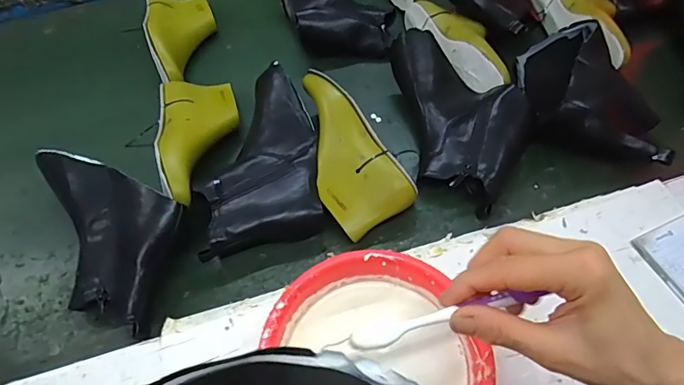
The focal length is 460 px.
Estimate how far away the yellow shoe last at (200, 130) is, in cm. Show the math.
Opposite edges: (200, 85), (188, 205)
Actual span ≈ 16.6 cm
Apparent span = √((200 - 188)² + (205 - 85)²) = 121 px
Depth = focal length × actual span / apparent span = 460 × 16.6 / 121 = 63.1 cm
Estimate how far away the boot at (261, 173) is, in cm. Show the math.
Opposite edges: (274, 60), (289, 241)
Actual span ≈ 23.7 cm
Apparent span = √((289 - 274)² + (241 - 60)²) = 182 px
Depth = focal length × actual span / apparent span = 460 × 23.7 / 182 = 59.9 cm
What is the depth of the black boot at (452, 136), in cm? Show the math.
Opposite edges: (389, 48), (529, 134)
Actual span ≈ 22.1 cm
Apparent span = √((529 - 389)² + (134 - 48)²) = 164 px
Depth = focal length × actual span / apparent span = 460 × 22.1 / 164 = 62.0 cm
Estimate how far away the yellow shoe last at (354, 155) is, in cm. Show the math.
Opposite edges: (305, 74), (404, 210)
Actual span ≈ 21.9 cm
Apparent span = √((404 - 305)² + (210 - 74)²) = 168 px
Depth = focal length × actual span / apparent span = 460 × 21.9 / 168 = 60.0 cm
